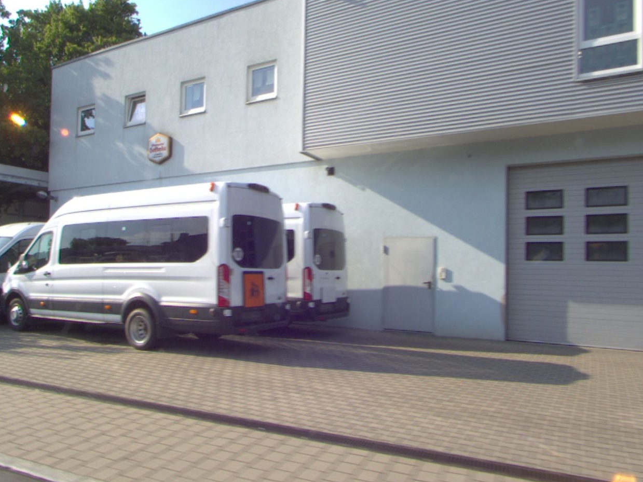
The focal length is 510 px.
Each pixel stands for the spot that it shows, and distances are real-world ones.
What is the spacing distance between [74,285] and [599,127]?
1021cm

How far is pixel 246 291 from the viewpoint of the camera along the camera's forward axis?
7.77 metres

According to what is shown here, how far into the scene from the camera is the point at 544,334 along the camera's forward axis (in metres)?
10.7

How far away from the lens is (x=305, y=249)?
33.2 feet

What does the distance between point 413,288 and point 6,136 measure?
1569 cm

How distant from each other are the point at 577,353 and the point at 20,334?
414 inches

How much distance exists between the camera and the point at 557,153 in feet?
34.9

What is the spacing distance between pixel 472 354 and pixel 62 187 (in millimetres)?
15022

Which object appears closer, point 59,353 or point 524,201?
point 59,353

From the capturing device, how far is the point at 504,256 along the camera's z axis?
35.8 ft

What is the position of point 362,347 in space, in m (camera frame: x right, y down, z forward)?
(0.74, 1.91, 9.61)

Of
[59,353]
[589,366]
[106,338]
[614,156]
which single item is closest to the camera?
[59,353]

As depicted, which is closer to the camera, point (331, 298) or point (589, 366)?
point (589, 366)

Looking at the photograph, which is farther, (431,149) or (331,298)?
(431,149)

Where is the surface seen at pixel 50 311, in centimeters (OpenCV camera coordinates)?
(-535, 133, 949)

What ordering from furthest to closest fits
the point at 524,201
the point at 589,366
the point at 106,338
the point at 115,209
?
the point at 524,201, the point at 106,338, the point at 115,209, the point at 589,366

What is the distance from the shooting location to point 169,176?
15145 millimetres

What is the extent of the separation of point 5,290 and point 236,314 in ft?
19.7

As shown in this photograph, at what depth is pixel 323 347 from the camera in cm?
944

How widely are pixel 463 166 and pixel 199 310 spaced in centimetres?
660

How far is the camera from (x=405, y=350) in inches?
367

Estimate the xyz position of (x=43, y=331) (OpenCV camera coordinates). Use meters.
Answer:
(-5.82, 1.83, 10.04)

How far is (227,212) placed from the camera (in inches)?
306
